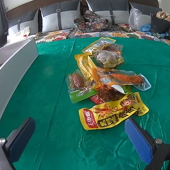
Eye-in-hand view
[request] From this vantage point, how far off is the yellow packet @ (112, 112)? Give it in cm.
[reply] 21.3 cm.
[request] From this vantage point, how far off is the orange sausage @ (123, 79)? Give it in cm.
[reply] 27.8 cm.
[request] From this vantage point, how far off is the green-edged packet @ (80, 88)? Give it in cm.
[reply] 28.0 cm.
[request] From this vantage point, how far off is the green tablecloth @ (47, 90)? Give it in cm.
[reply] 29.9 cm.
[request] From this vantage point, how far off is the spot at (91, 2)? Give it in cm.
[reply] 106.8 cm.
[request] From this vantage point, how far off is the spot at (113, 89)? Give it in cm.
[reply] 25.4 cm.
